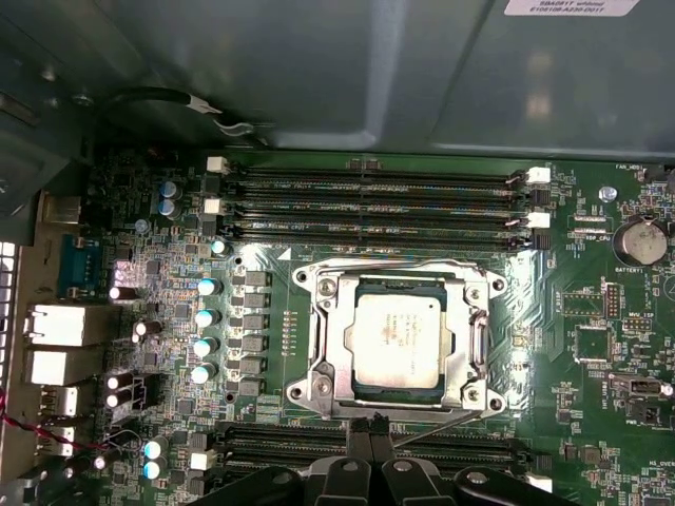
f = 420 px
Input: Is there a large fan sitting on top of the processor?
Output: No, it is uncovered.
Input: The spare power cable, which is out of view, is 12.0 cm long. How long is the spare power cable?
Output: The spare power cable is 12.0 cm long.
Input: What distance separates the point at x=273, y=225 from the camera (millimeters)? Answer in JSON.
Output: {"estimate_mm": 205}
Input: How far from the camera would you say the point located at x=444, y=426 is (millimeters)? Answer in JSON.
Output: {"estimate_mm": 194}
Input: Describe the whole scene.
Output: A green computer motherboard sits inside a metal case, with a processor in a metal socket frame near the middle. Rows of dark memory slots run above and below the socket, and ports line the left edge. A black gripper reaches in from the bottom of the view.
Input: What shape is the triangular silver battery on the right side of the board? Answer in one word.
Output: Round
